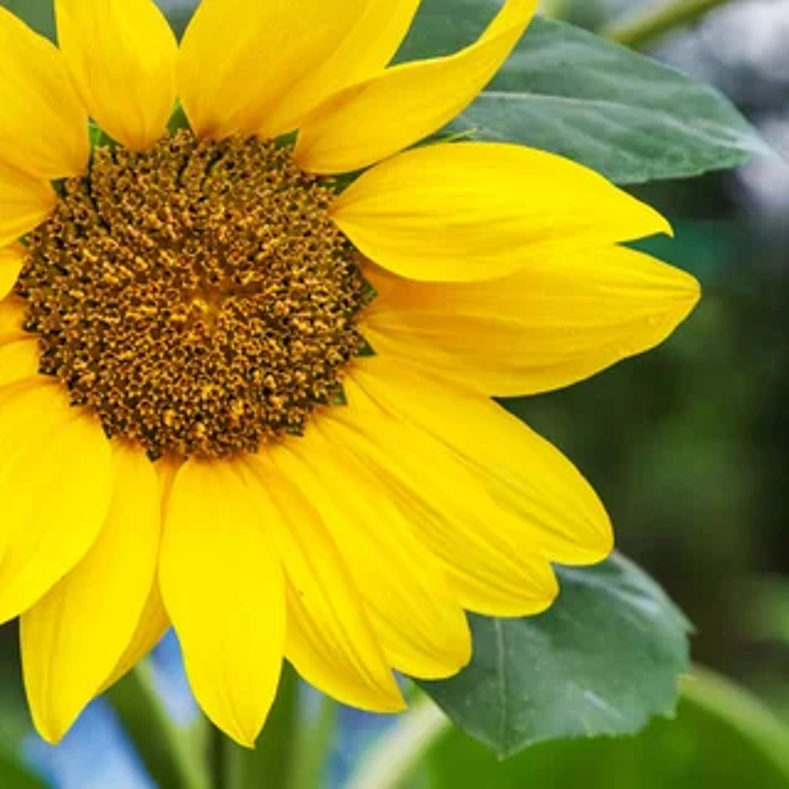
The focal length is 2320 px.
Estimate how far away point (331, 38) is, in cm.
38.4
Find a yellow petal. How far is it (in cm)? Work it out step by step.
Pixel: (482, 210)
Edges: (334, 215), (652, 208)
Size in pixels = √((652 − 334)² + (215 − 208)²) = 318 px
Physical size ≈ 5.3 cm
Depth = focal length × physical size / size in pixels = 2320 × 5.3 / 318 = 38.7 cm
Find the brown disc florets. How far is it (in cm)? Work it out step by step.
Pixel: (196, 294)
Edges: (30, 257), (358, 336)
Size in pixels = √((358 − 30)² + (336 − 257)²) = 337 px
Physical size ≈ 6.0 cm
Depth = focal length × physical size / size in pixels = 2320 × 6.0 / 337 = 41.3 cm
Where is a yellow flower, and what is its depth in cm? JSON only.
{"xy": [210, 319], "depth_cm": 41.9}
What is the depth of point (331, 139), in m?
0.398
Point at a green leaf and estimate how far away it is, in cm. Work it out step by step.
Pixel: (583, 97)
Edges: (410, 33), (770, 151)
Size in pixels = √((770 − 410)² + (151 − 33)²) = 379 px
Physical size ≈ 6.7 cm
Depth = focal length × physical size / size in pixels = 2320 × 6.7 / 379 = 41.0 cm
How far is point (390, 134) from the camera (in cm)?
39.0
